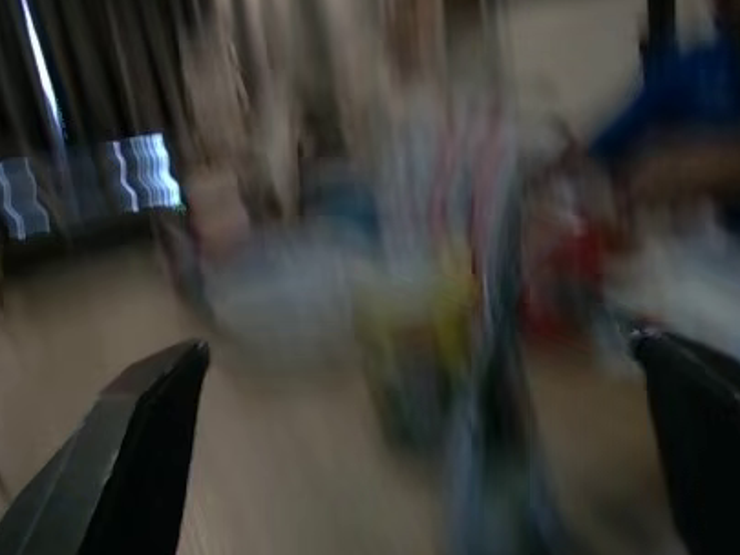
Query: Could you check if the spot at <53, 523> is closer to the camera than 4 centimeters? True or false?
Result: False.
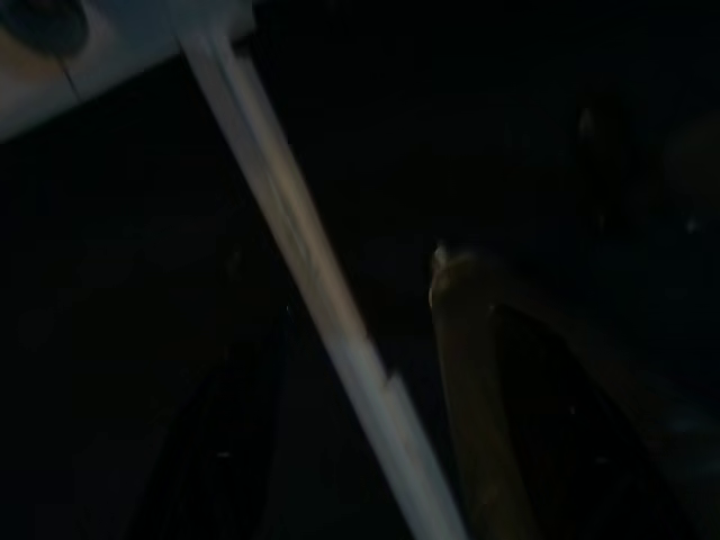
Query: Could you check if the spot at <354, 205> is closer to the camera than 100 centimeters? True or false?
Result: True.
